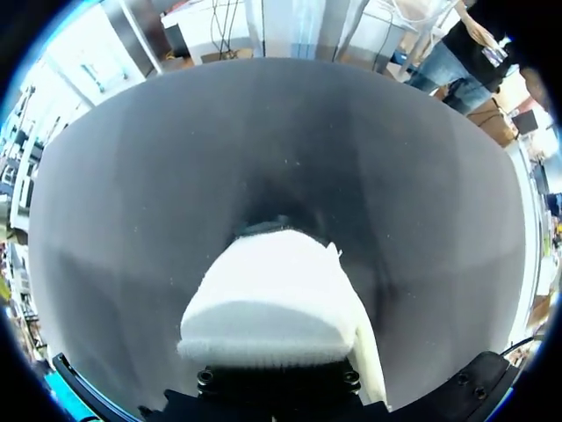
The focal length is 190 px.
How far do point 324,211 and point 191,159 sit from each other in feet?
0.442

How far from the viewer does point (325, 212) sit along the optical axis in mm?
156

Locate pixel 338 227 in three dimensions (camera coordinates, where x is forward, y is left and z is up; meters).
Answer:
(0.154, -0.051, -0.010)

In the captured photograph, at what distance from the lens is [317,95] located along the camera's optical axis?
17.9 cm

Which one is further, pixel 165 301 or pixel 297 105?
pixel 297 105

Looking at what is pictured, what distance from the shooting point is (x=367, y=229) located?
154 mm

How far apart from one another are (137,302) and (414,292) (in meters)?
0.290

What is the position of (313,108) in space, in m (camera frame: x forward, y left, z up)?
(0.175, -0.036, 0.115)

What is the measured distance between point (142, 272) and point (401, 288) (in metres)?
0.258

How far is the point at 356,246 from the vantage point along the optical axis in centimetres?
15.1

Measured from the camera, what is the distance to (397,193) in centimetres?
16.0

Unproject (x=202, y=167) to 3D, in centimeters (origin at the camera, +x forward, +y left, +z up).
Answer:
(16.1, 7.3, 4.5)

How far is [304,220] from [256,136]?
91 mm

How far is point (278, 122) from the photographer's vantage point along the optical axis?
170 millimetres

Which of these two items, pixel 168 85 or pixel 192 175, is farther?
pixel 168 85

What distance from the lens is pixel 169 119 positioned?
6.75 inches

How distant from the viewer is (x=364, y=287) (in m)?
0.145

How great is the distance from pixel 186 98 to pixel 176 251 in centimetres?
18.2

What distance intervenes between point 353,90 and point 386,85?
7.2 centimetres

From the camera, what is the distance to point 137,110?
176 mm
